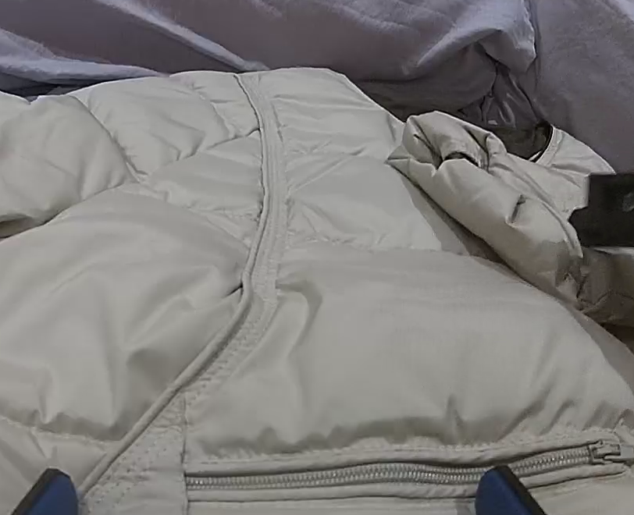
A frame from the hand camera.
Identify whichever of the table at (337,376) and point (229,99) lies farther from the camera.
This photo doesn't show any table.
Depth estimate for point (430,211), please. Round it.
Point (430,211) appears at a camera distance of 9 inches.
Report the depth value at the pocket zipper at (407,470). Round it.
The pocket zipper at (407,470) appears at a camera distance of 4 inches.
